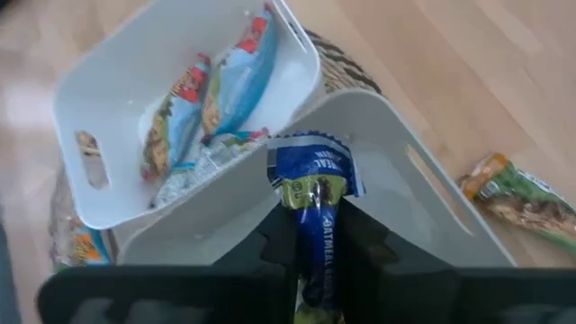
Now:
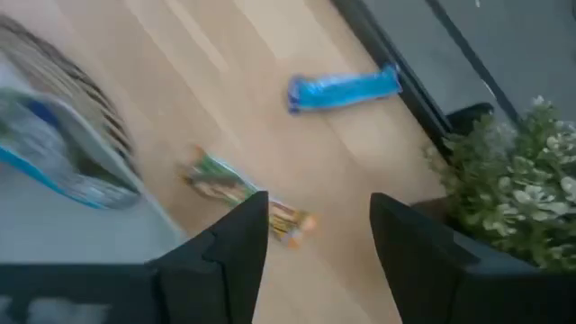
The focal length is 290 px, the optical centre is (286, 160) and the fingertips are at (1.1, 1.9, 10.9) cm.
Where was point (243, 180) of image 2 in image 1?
[571, 207]
